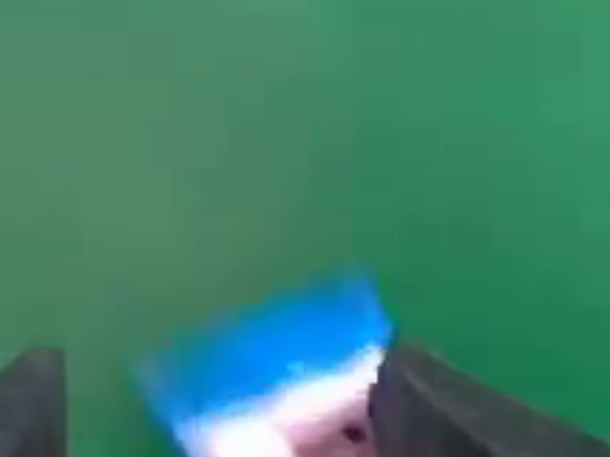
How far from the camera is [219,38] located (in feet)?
0.43

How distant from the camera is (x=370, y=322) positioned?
126mm

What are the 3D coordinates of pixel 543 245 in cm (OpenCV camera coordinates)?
(3.0, 0.2, 12.7)

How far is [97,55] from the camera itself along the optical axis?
0.433 feet

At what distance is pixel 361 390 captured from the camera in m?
0.13

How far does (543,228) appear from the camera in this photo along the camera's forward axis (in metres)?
0.13

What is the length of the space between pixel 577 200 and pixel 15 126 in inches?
3.08

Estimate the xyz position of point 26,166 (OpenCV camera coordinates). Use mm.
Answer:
(-41, -9, 131)

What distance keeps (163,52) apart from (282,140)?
0.86 inches

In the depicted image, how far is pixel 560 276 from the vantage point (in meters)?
0.13

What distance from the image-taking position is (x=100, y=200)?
0.13 m

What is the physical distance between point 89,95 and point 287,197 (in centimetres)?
3.3

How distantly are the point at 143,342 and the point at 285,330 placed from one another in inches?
0.78

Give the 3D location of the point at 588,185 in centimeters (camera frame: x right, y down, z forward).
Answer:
(3.6, -0.6, 12.7)

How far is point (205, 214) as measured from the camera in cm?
12.9

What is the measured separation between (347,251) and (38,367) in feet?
0.16

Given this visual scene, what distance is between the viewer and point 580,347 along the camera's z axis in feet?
0.41

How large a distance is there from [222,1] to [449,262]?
48 mm
